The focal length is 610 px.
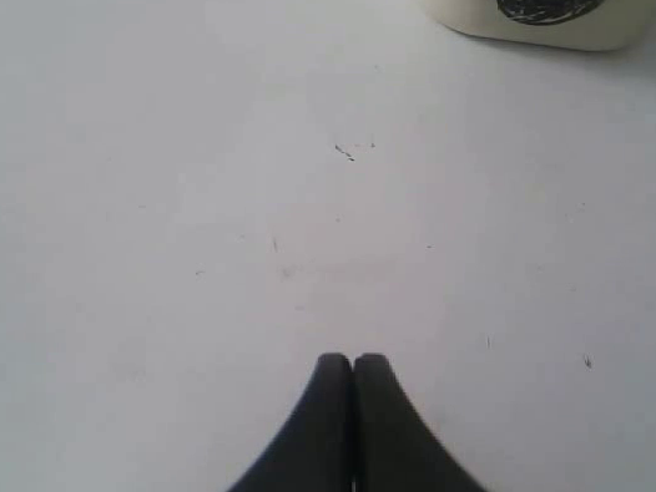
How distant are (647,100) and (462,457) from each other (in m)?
0.266

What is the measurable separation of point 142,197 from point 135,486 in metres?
0.127

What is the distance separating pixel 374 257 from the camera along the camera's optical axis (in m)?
0.277

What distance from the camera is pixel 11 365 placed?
9.12 inches

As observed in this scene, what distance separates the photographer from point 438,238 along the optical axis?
0.946 ft

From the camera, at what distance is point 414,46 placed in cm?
37.8

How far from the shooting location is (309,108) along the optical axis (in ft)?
1.097

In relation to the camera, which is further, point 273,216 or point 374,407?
point 273,216

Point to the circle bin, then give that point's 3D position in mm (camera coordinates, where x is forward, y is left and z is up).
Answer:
(546, 1), at (355, -128, 143)

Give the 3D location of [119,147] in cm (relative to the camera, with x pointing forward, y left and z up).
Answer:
(30.1, 10.1, 4.8)

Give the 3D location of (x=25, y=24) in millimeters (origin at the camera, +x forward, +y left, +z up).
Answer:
(351, 170, 125)

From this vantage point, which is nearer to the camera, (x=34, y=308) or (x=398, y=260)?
(x=34, y=308)

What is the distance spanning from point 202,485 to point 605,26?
33.8 centimetres

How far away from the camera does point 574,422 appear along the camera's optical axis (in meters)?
0.239

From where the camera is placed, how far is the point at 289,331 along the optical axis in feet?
0.818

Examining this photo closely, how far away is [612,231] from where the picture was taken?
0.304 m

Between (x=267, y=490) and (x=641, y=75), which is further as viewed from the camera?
(x=641, y=75)

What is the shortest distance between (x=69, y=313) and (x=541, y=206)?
0.224 metres
